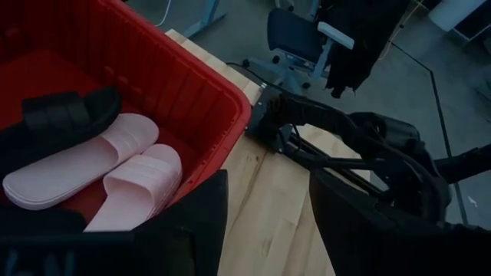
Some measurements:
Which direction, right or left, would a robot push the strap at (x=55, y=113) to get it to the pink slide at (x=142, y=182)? Right.
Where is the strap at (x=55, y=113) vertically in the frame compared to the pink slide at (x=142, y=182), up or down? Up.
